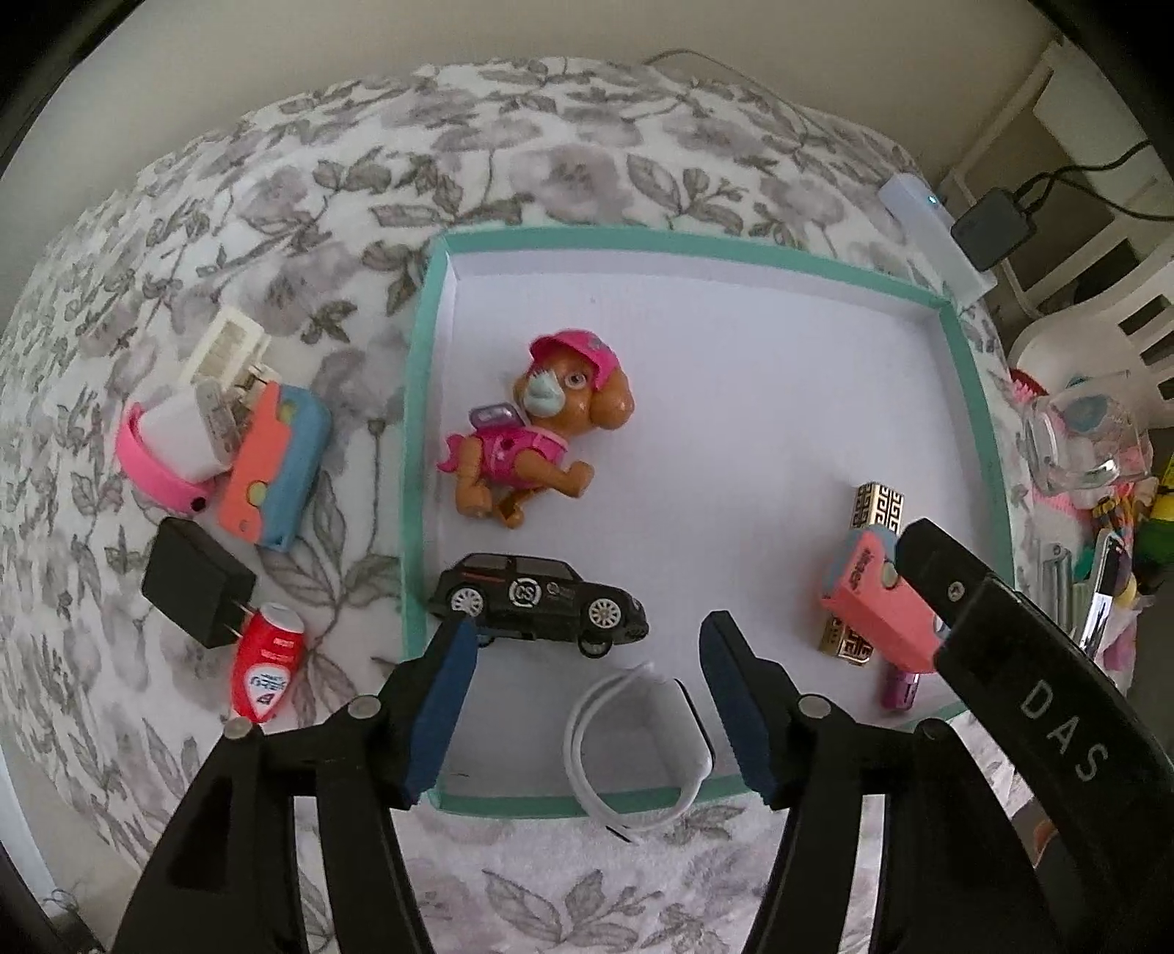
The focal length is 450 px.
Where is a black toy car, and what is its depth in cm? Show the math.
Location: (519, 597)
Edges: (434, 593), (645, 616)
Apparent size = √((645 - 434)² + (616 - 593)²) = 212 px
True size ≈ 7.0 cm
Depth = focal length × true size / apparent size = 450 × 7.0 / 212 = 14.9 cm
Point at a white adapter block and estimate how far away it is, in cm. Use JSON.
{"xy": [907, 197], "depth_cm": 21.6}
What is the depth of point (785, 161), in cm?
23.3
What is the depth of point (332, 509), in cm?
17.2
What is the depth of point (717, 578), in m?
0.17
